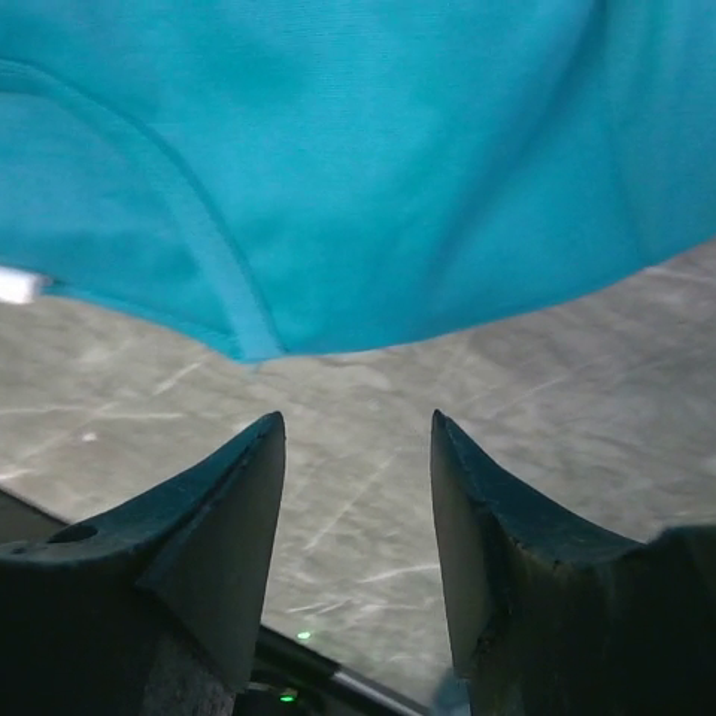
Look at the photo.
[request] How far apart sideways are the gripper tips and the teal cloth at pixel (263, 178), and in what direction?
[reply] 1.1 in to the left
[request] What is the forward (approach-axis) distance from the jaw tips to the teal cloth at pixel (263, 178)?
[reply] 2.8 in
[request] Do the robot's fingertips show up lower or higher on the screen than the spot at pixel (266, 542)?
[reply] higher
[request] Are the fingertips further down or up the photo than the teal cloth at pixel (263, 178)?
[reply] down
